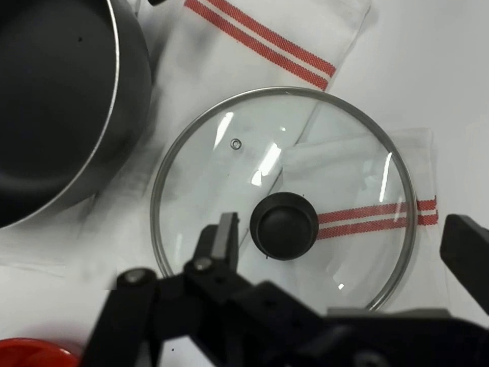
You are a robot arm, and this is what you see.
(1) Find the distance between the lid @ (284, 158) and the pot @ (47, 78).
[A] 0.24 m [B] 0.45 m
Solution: [A]
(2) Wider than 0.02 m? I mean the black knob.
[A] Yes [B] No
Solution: [A]
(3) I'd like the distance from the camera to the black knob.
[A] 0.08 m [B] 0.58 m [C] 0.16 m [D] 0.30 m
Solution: [D]
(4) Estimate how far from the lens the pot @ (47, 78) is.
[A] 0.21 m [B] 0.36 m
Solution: [B]
